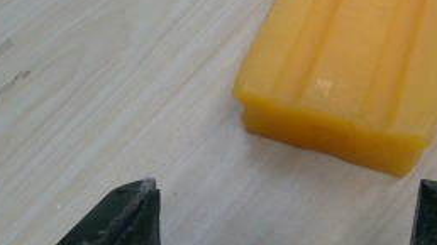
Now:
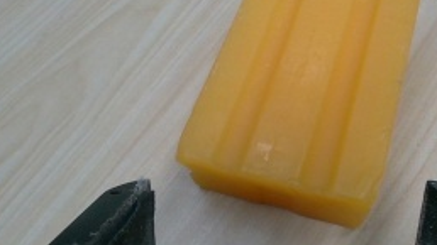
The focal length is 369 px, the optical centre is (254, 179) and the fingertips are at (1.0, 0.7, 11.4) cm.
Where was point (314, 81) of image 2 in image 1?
[373, 25]
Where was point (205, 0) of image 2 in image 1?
out of view
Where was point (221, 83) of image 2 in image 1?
[279, 24]
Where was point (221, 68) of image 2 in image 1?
[279, 10]
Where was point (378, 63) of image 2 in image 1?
out of view
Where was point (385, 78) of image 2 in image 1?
out of view
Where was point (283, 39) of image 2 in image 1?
out of view
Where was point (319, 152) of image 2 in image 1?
[379, 91]
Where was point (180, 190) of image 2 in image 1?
[226, 133]
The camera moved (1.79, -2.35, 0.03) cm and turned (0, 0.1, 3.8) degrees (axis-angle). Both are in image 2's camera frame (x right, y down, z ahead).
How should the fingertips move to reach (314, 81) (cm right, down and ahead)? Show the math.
Same point in image 1: (373, 25)
Lens distortion: small
Corrected for the turn = (373, 25) rotated by (0, -0.1, -3.8) degrees = (362, 18)
Parallax in y = 18 - 81 = -63 px
Pixels from centre = 18 - 179 = -161 px
Depth = (focal length * move down - pixels from centre * move ahead) / parallax = (369 * (-2.35) - (-161) * 0.03) / (-63) = (-867.15 - (-4.83)) / (-63) = -862.32 / (-63) = 13.7 cm
Right of the camera = (x - centre x) * depth / focal length = (314 - 254) * 13.7 / 369 = 2.2 cm
Down from the camera = (y - centre y) * depth / focal length = (81 - 179) * 13.7 / 369 = -3.6 cm
From the fingertips = (right, down, depth) - fingertips = (2.2, -3.6, 13.7) - (1.0, 0.7, 11.4) = (1.2, -4.3, 2.3) cm
Between the fingers? no
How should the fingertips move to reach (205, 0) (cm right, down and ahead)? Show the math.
Same point in image 1: out of view, so can't triangulate
Estimated depth ≈ 20.0 cm
Right of the camera = (x - centre x) * depth / focal length = (205 - 254) * 20.0 / 369 = -2.7 cm
Down from the camera = (y - centre y) * depth / focal length = (0 - 179) * 20.0 / 369 = -9.7 cm
From the fingertips = (right, down, depth) - fingertips = (-2.7, -9.7, 20.0) - (1.0, 0.7, 11.4) = (-3.7, -10.4, 8.6) cm
Between the fingers? no
